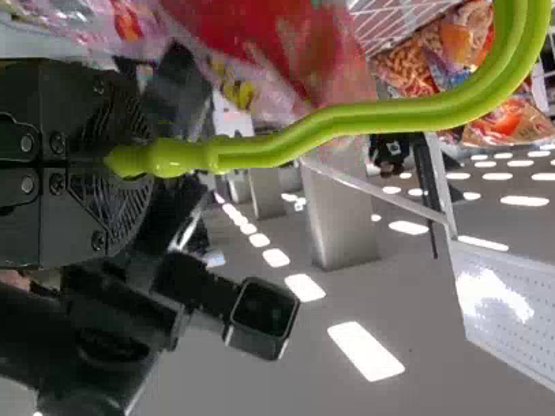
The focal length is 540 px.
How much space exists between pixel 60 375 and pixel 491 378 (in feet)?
11.846

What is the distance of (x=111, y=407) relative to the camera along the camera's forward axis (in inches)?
17.70

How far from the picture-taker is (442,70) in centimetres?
66.1

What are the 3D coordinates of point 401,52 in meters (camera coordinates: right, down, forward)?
(0.183, -0.230, 0.762)

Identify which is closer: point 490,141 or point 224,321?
point 224,321

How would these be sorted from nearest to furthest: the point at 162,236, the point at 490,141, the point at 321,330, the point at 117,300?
1. the point at 162,236
2. the point at 117,300
3. the point at 490,141
4. the point at 321,330

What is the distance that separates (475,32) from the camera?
58.2 cm

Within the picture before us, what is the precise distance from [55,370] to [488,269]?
2.091 ft

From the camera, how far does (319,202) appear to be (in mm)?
6986

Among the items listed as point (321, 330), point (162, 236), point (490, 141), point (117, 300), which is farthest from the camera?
point (321, 330)

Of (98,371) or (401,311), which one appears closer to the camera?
(98,371)

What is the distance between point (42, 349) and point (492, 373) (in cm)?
366.8

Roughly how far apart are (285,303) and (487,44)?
40.2cm

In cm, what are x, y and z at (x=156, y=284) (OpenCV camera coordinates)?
(-8.4, 5.3, 39.1)

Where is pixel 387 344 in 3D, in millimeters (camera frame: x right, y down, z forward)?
(897, 1099, 4363)

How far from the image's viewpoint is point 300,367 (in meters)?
4.279

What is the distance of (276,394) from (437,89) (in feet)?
11.518

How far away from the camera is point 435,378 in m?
3.688

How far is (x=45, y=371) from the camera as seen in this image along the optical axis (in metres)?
0.455

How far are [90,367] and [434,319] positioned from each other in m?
4.527

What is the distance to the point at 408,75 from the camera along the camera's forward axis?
2.560 feet

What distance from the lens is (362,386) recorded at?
12.452 feet
